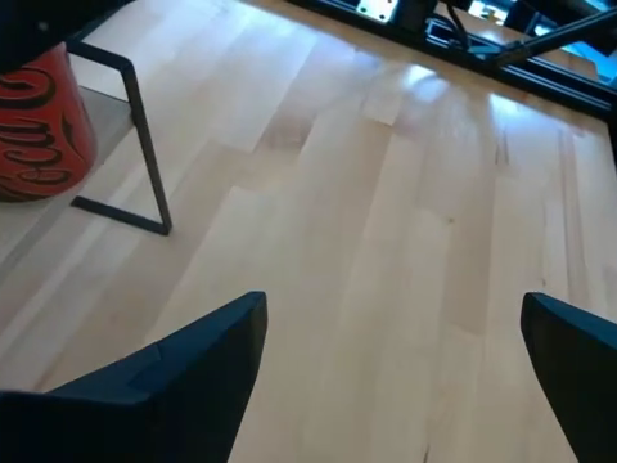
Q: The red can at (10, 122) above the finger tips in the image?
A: Yes.
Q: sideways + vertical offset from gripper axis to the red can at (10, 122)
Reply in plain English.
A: The in-plane displacement from the gripper axis to the red can at (10, 122) amounts to 152 millimeters to the left and 41 millimeters up.
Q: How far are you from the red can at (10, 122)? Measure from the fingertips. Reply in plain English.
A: Distance from the claw tips to the red can at (10, 122) is estimated at 175 millimeters.
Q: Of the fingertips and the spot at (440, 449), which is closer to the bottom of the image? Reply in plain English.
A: The spot at (440, 449) is nearer the bottom of the image than the fingertips.
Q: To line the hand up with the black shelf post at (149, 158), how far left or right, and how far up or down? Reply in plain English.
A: Centering the claw on the black shelf post at (149, 158) means moving it 157 millimeters to the left and 6 millimeters up.
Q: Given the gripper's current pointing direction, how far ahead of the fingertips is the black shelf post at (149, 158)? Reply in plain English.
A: Along the tool axis, the black shelf post at (149, 158) sits beyond the tool tip by 199 millimeters.
